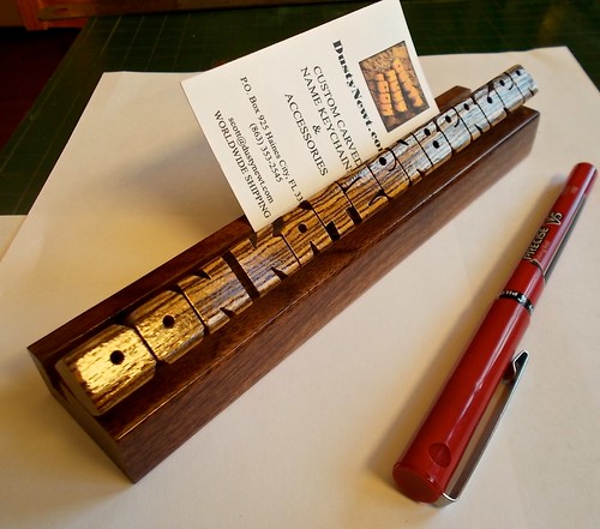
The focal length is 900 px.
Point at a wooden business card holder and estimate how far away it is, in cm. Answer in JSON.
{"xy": [268, 310], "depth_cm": 22.6}
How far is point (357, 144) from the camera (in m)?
0.258
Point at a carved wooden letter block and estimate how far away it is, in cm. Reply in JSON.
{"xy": [215, 293], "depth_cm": 22.3}
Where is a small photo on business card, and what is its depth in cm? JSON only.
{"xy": [394, 85], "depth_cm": 26.5}
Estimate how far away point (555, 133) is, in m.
0.322
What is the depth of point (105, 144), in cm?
31.8
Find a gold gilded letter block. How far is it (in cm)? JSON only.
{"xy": [107, 368], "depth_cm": 20.3}
